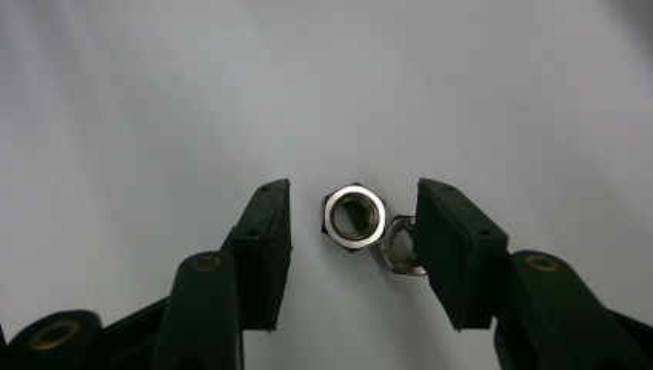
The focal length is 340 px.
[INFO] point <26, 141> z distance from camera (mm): 137
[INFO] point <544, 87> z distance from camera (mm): 142
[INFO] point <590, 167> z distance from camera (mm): 136
